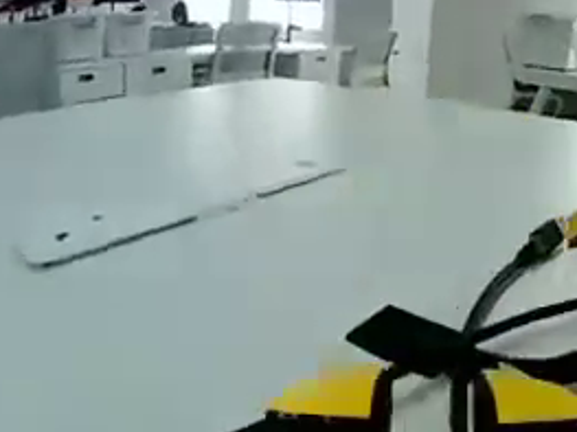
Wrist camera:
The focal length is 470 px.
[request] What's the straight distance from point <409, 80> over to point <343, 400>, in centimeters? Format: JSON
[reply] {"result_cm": 455.8}
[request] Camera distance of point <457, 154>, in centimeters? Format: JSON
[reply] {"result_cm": 46.1}
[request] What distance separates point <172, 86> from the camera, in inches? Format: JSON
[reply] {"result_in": 92.1}
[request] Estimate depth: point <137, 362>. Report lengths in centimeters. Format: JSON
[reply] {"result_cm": 18.7}
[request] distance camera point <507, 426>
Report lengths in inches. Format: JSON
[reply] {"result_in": 3.1}
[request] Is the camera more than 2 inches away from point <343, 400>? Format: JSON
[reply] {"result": true}
